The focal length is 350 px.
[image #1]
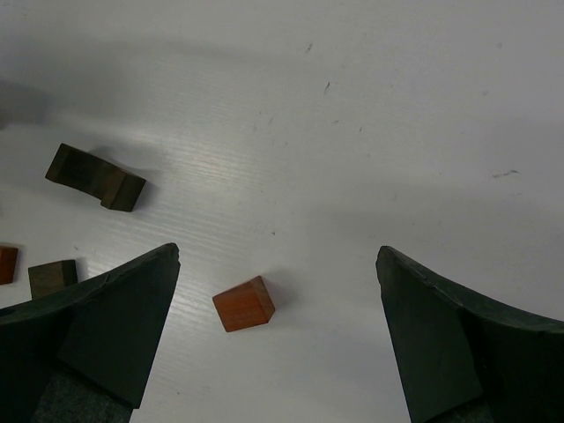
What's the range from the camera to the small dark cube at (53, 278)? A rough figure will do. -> 27 cm
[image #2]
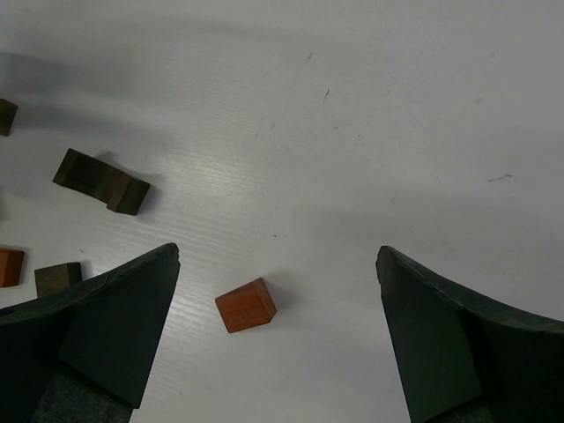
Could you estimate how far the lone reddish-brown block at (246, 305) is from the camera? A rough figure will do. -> 24 cm
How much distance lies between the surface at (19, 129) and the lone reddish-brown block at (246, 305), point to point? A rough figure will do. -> 25 cm
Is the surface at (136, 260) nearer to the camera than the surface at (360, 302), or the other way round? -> the surface at (136, 260)
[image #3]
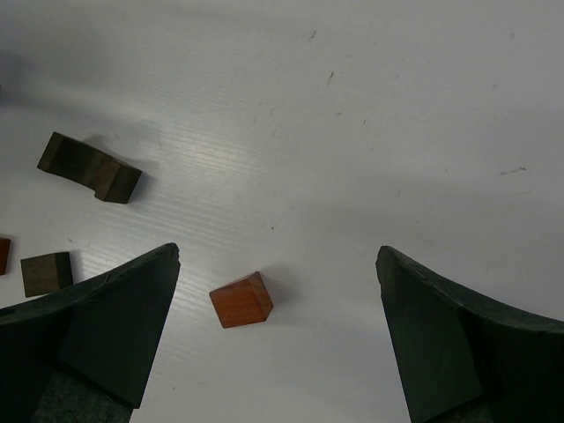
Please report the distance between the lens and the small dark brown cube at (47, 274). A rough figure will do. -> 26 cm
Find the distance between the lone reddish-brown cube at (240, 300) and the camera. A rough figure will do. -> 23 cm
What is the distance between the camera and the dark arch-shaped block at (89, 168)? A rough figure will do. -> 26 cm
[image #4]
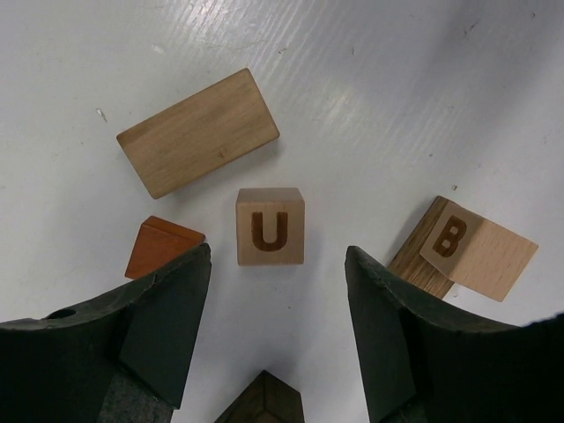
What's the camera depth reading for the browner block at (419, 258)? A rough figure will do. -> 17 cm
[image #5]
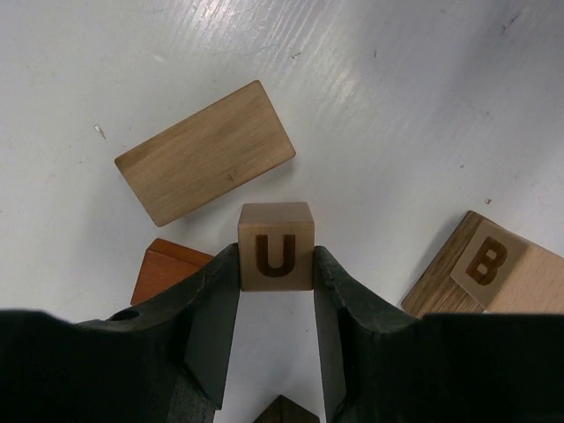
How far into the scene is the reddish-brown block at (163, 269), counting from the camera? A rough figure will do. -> 15 cm
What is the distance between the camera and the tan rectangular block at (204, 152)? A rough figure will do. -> 12 cm
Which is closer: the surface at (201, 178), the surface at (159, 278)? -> the surface at (201, 178)
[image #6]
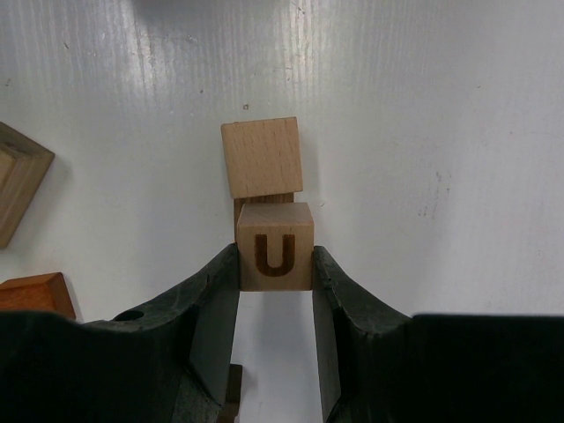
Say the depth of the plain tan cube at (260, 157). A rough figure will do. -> 14 cm
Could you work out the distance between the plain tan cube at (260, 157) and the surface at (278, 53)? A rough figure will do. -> 6 cm
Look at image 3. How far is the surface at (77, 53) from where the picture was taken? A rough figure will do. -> 28 cm
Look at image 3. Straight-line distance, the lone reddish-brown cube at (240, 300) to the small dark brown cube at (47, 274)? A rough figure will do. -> 15 cm
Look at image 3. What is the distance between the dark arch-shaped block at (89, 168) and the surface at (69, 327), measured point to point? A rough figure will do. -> 21 cm
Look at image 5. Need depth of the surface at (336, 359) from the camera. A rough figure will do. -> 7 cm
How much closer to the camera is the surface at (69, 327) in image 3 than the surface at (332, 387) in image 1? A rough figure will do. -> 18 cm
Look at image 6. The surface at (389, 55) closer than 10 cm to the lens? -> no
